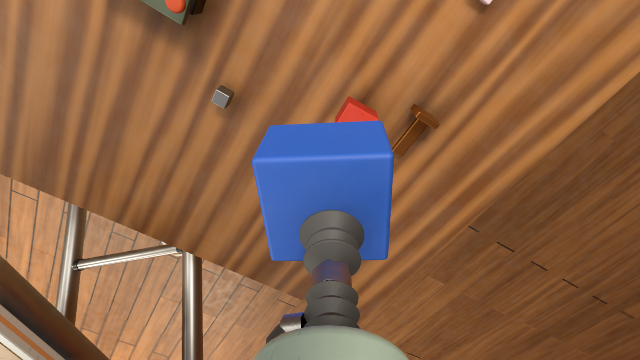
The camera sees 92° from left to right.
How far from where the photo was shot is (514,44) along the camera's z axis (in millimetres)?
416

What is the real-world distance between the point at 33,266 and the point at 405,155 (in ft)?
7.397

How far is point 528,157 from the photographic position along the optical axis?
500mm

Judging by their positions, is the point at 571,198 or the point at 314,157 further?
the point at 571,198

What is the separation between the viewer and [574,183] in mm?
1358

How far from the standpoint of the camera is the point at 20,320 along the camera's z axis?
449 mm

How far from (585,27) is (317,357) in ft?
1.759

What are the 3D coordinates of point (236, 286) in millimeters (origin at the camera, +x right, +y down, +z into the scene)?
(-481, 613, 1801)

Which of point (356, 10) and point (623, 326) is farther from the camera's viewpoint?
point (623, 326)

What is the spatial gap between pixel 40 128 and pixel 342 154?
623 mm

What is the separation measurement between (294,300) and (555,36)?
1.752 metres

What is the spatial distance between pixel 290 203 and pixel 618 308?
8.077ft

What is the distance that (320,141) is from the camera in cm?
11.3

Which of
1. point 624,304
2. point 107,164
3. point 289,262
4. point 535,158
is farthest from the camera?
point 624,304

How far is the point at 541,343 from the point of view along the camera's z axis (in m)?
1.953

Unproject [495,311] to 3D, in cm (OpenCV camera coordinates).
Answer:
(101.9, 76.3, 181.5)

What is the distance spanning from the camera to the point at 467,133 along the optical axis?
484mm

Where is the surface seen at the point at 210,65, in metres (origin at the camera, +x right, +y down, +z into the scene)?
(-0.157, -0.164, 0.448)

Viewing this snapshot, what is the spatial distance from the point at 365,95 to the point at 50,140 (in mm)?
524

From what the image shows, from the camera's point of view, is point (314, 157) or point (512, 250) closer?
point (314, 157)

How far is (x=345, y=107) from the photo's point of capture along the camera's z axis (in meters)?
0.440

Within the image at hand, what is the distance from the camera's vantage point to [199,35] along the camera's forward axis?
1.403ft

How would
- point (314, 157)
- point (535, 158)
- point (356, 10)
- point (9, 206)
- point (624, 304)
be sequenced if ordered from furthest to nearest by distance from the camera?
point (624, 304) > point (9, 206) > point (535, 158) > point (356, 10) > point (314, 157)
